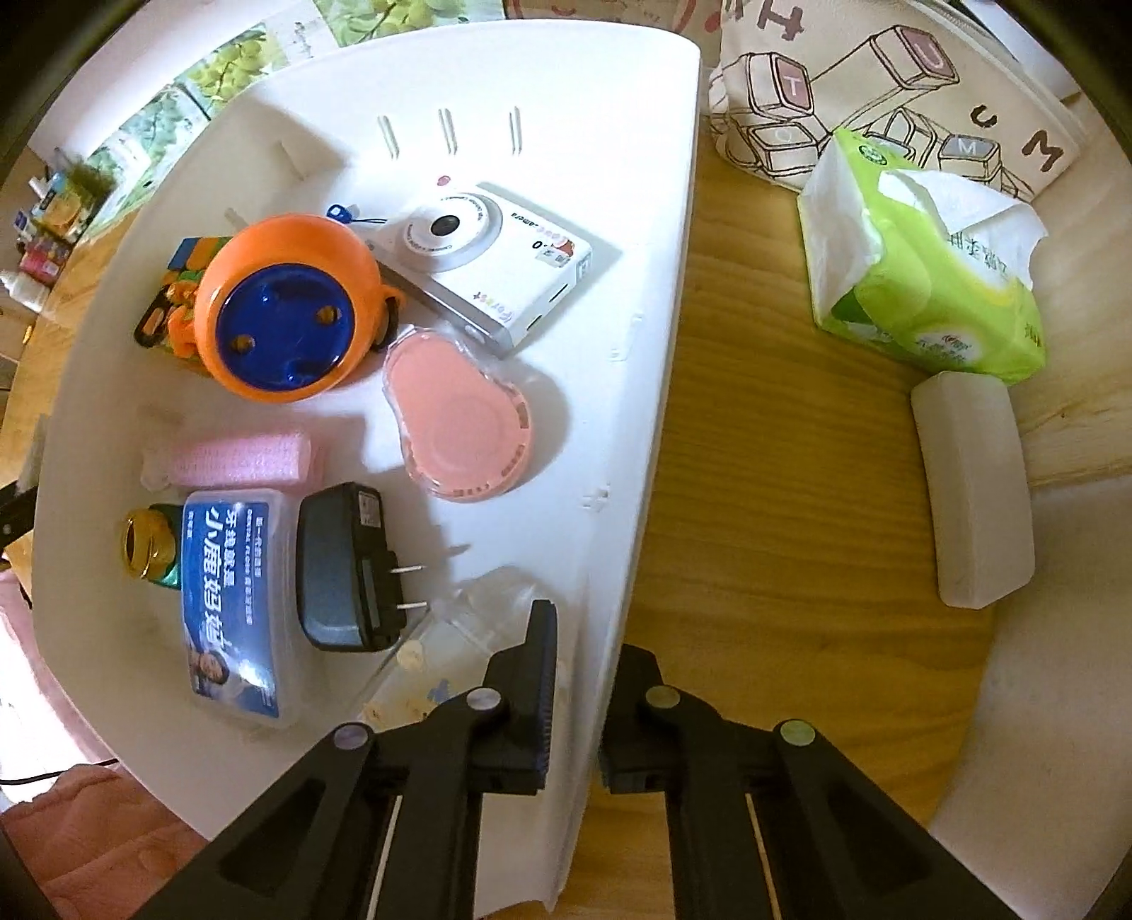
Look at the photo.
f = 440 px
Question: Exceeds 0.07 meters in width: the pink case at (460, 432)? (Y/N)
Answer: N

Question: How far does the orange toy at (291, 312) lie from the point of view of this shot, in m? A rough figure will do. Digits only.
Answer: 0.12

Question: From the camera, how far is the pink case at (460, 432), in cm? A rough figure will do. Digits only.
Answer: 15

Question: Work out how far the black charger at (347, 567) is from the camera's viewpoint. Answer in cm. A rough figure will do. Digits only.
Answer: 13

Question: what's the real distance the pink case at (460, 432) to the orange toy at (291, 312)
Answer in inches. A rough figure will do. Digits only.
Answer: 3

